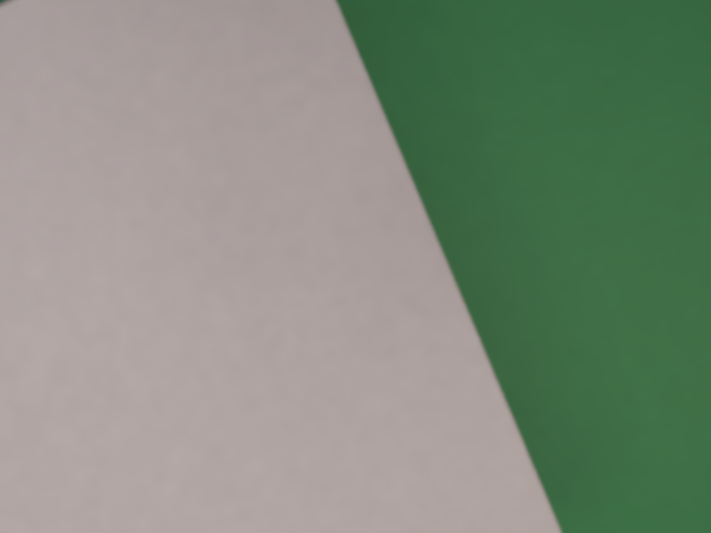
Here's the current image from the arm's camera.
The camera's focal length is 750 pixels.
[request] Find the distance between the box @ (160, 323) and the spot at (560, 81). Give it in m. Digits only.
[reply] 0.141
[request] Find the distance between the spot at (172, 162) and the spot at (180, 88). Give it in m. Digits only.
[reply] 0.013
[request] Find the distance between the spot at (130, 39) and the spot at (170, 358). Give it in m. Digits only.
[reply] 0.059
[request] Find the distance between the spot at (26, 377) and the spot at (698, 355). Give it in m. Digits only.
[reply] 0.202
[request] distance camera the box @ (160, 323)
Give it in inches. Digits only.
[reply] 5.3
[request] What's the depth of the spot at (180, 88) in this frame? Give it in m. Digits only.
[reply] 0.131
